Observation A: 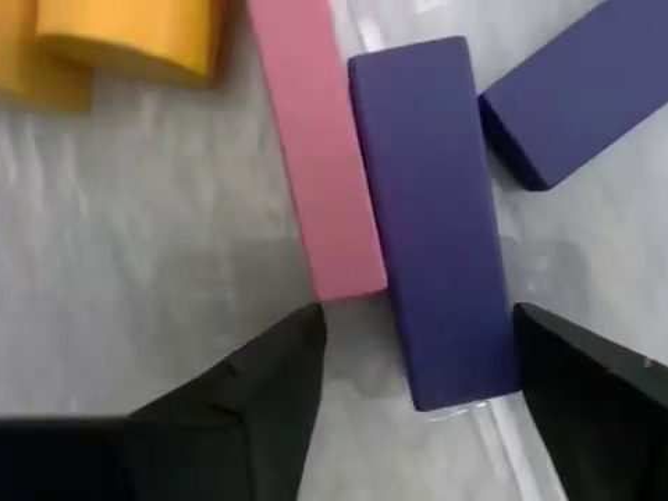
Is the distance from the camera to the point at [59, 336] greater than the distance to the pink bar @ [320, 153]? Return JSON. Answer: {"estimate": true}
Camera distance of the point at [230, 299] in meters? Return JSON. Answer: {"estimate_m": 0.108}
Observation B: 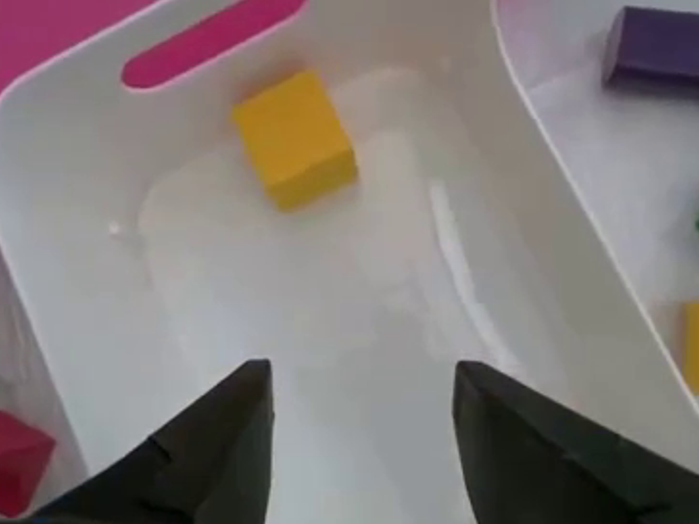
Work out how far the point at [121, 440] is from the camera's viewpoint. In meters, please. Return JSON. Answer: {"estimate_m": 0.150}
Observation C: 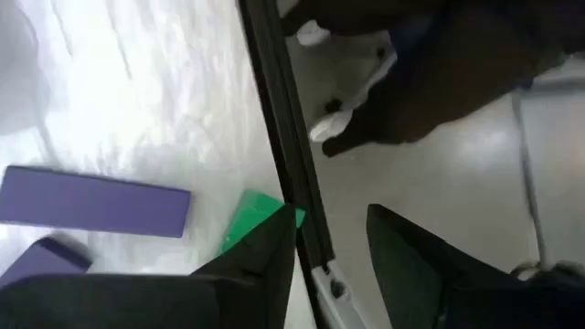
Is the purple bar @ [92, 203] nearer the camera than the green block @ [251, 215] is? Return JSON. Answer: {"estimate": true}
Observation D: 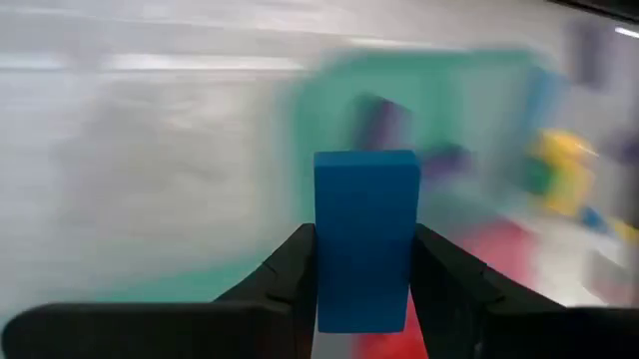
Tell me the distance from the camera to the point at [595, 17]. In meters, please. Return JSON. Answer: {"estimate_m": 0.387}
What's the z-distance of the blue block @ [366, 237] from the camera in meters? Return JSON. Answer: {"estimate_m": 0.093}
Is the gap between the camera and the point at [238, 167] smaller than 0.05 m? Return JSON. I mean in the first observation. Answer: {"estimate": false}
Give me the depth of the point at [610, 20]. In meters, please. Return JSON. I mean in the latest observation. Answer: {"estimate_m": 0.406}
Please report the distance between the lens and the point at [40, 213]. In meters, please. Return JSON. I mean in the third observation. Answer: {"estimate_m": 0.133}
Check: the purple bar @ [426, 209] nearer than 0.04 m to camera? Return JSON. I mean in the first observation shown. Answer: {"estimate": false}
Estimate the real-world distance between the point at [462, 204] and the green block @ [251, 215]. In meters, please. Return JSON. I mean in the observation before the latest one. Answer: {"estimate_m": 1.343}
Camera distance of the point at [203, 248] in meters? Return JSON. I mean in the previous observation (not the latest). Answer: {"estimate_m": 0.173}
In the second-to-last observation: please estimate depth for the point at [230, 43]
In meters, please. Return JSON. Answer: {"estimate_m": 0.180}
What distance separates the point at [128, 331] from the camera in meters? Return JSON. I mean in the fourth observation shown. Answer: {"estimate_m": 0.037}
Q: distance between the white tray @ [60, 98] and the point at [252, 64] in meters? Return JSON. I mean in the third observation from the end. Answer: {"estimate_m": 0.060}
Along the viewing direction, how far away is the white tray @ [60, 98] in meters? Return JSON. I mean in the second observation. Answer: {"estimate_m": 0.162}
